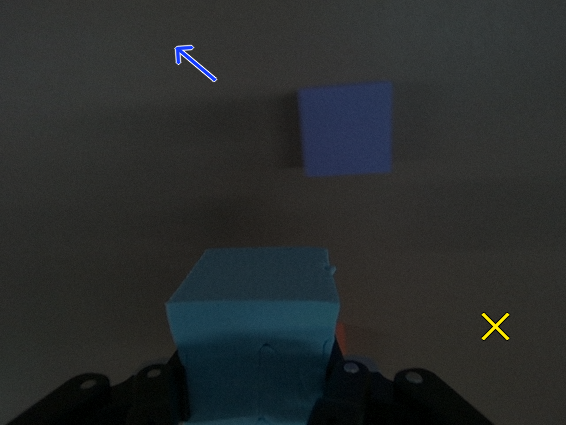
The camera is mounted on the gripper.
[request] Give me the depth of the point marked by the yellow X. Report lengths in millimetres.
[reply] 333 mm
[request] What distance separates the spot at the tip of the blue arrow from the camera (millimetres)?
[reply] 269 mm
